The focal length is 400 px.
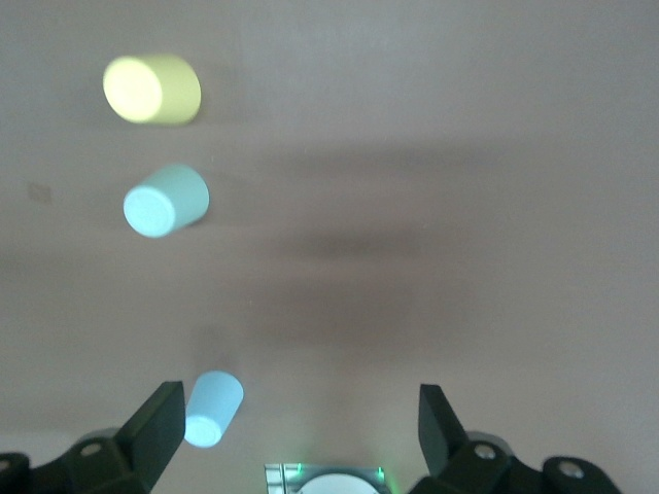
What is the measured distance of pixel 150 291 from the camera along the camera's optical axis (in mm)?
554

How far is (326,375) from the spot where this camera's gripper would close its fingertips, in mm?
444

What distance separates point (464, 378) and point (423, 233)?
0.775ft

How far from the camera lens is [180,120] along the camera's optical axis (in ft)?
1.473

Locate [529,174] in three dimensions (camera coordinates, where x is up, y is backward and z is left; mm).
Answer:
(88, -468, -234)

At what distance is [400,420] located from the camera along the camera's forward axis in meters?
0.615

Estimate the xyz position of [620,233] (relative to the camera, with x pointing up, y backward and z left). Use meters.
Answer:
(0.019, -0.488, -0.357)

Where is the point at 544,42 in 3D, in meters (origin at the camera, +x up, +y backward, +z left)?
(0.218, -0.418, -0.225)

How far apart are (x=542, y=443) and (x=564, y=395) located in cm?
9.6

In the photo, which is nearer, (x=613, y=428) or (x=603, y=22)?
(x=603, y=22)

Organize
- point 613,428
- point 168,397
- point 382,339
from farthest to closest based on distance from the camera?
point 613,428 > point 382,339 > point 168,397

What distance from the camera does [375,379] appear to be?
588mm

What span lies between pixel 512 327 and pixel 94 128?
0.595 meters

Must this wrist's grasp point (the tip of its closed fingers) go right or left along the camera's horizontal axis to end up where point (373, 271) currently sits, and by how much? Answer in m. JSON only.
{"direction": "right", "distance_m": 0.065}

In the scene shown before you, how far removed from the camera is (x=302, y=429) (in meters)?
0.632

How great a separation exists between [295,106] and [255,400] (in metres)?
0.436

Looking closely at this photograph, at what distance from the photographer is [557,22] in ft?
1.348

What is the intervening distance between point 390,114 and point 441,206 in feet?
0.413

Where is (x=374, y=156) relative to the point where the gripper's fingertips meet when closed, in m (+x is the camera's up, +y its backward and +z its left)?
(0.168, -0.307, -0.060)

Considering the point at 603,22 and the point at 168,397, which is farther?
the point at 603,22

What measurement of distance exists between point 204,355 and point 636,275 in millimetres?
600

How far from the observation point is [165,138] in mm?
475

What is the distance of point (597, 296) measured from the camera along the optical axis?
521mm

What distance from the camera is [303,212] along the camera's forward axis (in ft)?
1.639

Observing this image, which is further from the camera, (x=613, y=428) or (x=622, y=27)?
(x=613, y=428)

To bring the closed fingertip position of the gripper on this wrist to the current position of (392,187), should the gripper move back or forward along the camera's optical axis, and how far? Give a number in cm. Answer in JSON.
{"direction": "forward", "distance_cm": 31.9}

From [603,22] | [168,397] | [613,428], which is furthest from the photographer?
[613,428]
